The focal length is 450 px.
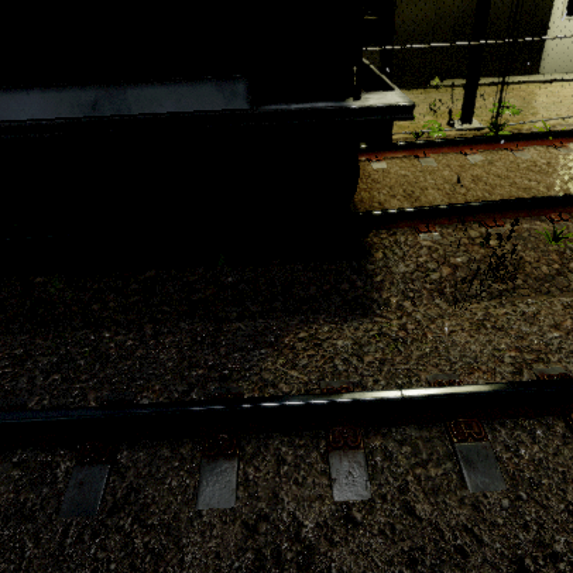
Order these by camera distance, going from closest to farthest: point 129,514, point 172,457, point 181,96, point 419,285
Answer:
point 129,514 → point 172,457 → point 181,96 → point 419,285

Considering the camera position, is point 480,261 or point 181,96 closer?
point 181,96

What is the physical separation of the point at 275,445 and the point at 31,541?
4.27 feet

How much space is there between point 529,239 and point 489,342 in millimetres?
1680

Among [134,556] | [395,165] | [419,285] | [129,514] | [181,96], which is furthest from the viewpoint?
[395,165]

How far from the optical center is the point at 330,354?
340 cm

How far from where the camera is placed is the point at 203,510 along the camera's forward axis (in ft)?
8.31

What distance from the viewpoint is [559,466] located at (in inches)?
102

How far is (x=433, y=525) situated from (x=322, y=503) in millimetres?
561

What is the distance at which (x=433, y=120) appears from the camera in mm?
7829

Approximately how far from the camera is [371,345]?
3.47 meters

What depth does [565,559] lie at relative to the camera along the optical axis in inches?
88.7

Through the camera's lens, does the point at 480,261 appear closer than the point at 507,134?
Yes

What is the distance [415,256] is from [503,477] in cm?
223

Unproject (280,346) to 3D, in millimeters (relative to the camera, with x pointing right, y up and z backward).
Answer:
(-42, -431, -3523)

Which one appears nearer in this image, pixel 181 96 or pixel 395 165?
pixel 181 96

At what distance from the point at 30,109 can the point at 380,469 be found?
3.68 metres

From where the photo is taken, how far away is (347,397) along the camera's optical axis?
2.77 m

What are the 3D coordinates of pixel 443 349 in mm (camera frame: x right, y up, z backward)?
(1160, -437, -3375)

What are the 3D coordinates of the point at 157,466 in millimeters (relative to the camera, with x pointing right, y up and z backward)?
(-729, -998, -2739)

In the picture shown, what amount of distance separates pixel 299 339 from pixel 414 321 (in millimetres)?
956

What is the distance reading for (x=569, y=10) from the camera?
1014 cm

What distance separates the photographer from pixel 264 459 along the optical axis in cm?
273
